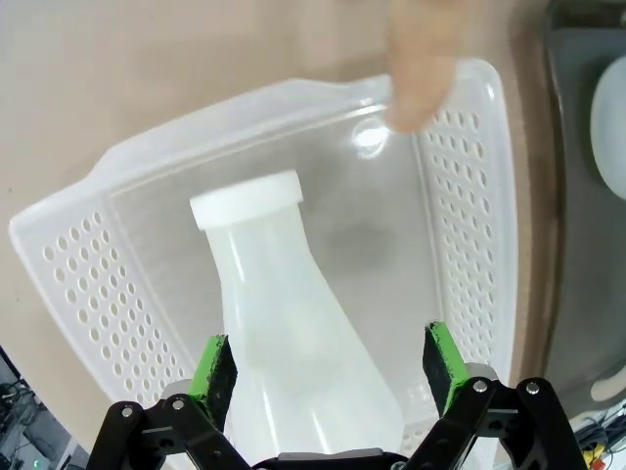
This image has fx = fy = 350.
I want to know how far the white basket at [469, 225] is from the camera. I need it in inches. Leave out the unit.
6.3
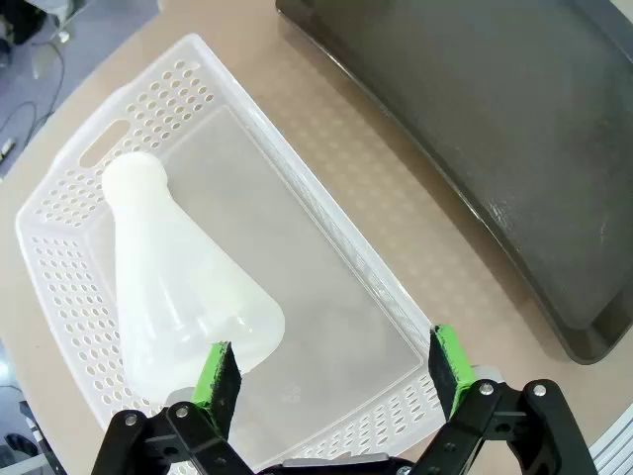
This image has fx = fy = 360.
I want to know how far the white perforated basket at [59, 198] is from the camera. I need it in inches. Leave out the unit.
9.4
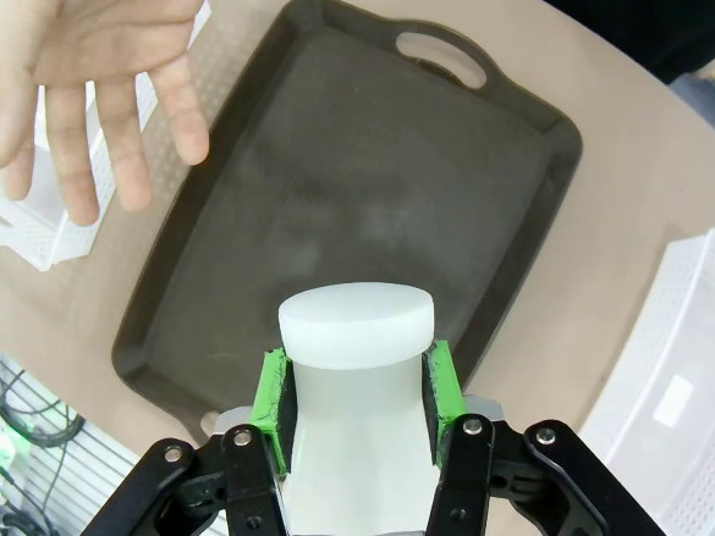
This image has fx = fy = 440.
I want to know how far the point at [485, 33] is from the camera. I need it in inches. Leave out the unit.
14.1
